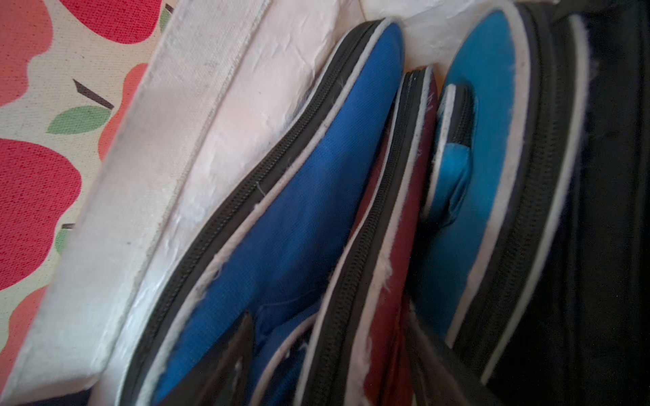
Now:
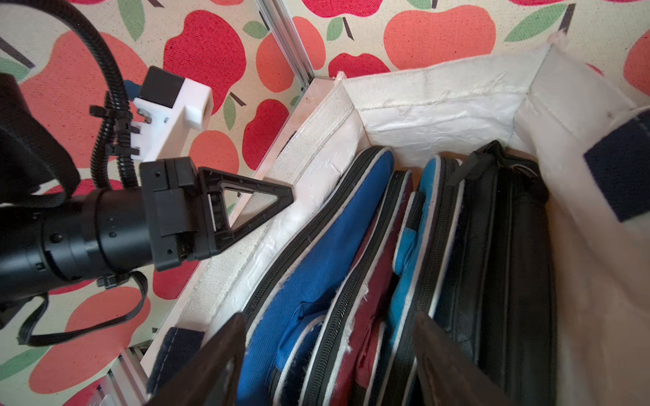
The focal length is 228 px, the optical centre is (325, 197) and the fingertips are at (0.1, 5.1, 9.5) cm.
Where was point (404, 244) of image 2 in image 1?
[447, 173]
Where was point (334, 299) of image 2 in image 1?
[329, 288]
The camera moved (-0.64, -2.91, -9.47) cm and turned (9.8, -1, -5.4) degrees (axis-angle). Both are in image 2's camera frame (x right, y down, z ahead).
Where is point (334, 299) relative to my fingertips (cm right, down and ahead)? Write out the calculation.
Same point in image 1: (329, 288)
Lens distortion: small, but non-square pixels can throw off triangulation
Depth ≈ 18.5 cm
Right of the camera ≈ 0.8 cm
Down from the camera ≈ 7.7 cm
From the fingertips = (right, down, depth) - fingertips = (0.8, 7.7, 18.5) - (0.1, 5.1, 9.5) = (0.7, 2.6, 9.0) cm
Would closing now pinch that exact spot? no
